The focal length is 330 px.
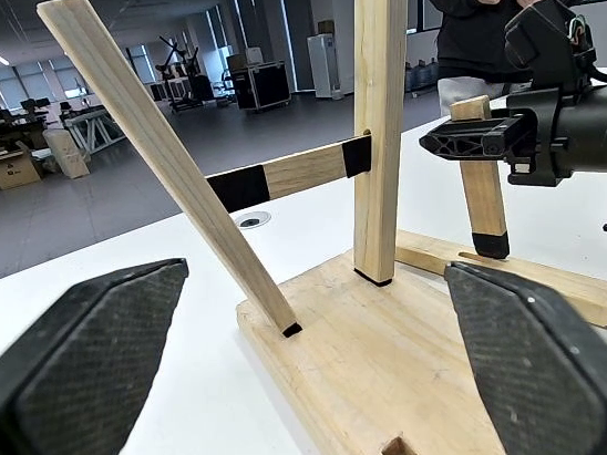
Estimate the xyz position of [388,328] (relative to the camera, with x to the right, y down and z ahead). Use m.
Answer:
(0.061, 0.072, 0.232)

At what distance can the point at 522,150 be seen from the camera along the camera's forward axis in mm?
224

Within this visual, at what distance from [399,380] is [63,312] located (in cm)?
18.2

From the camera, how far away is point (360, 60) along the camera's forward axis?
25.3 centimetres

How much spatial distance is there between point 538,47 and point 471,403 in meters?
0.214

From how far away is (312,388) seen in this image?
199 mm

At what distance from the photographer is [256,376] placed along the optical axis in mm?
249

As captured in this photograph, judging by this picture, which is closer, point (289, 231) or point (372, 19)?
point (372, 19)

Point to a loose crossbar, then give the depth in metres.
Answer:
(481, 179), 0.266 metres

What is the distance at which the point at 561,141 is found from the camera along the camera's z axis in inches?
8.02

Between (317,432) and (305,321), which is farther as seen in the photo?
(305,321)

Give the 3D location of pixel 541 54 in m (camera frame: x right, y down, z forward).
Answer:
(0.146, -0.105, 0.205)

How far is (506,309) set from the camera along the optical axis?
0.064 metres

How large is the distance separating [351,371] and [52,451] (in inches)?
7.07

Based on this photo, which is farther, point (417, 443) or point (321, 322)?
point (321, 322)

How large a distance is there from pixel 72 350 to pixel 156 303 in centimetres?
2.7

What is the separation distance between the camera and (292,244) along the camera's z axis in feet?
1.400

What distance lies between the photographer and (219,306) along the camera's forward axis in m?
0.335
